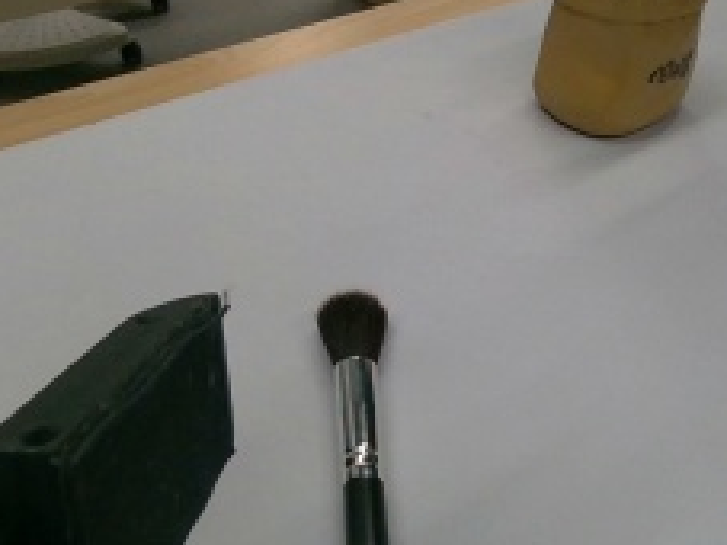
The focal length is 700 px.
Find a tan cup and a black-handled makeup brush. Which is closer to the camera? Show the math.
Tan cup: pixel (622, 40), depth ~ 32.4 cm
Black-handled makeup brush: pixel (357, 434), depth ~ 21.5 cm
Compare the depths: 21.5 < 32.4
Closer to the camera: black-handled makeup brush
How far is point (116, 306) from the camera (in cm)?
27.0
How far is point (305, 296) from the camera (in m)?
0.274
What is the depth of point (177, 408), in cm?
8.1
